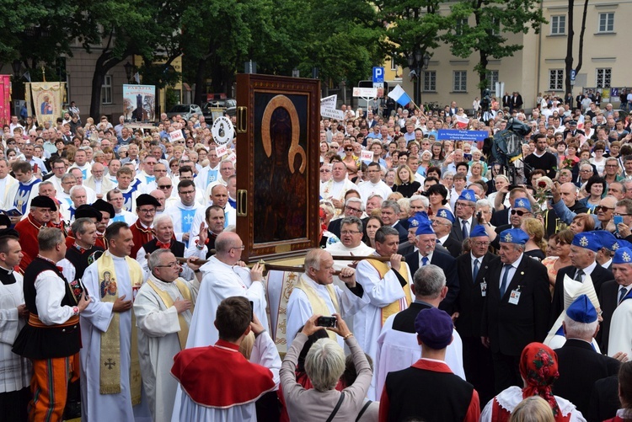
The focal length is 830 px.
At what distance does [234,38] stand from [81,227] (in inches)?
1449

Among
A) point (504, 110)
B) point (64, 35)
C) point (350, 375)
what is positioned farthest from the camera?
point (64, 35)

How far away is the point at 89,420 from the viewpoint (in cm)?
729

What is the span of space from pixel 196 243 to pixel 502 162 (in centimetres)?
726

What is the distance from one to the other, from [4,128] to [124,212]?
13.6 metres

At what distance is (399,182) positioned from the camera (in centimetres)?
1316

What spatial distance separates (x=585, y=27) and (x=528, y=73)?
18.9 feet

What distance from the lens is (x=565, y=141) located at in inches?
685

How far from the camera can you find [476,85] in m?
55.9

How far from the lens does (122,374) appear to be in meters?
7.32

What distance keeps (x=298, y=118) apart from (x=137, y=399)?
2976mm

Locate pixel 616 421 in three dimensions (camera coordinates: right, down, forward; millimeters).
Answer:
(1518, 1064, 4195)

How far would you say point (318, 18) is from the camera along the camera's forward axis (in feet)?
164

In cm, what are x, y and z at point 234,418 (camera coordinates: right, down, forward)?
(-51, 129, 518)

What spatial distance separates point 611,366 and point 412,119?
1965 centimetres

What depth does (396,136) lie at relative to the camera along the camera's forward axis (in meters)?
20.5

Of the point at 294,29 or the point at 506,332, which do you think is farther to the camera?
the point at 294,29

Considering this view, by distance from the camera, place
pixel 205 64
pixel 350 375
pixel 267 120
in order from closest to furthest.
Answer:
pixel 350 375 → pixel 267 120 → pixel 205 64

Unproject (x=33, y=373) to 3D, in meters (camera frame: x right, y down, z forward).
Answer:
(-2.36, 1.36, 6.95)

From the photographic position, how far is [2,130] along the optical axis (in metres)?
22.8

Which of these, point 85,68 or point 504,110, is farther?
point 85,68

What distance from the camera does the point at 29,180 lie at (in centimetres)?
1257

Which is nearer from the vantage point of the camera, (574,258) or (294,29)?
(574,258)
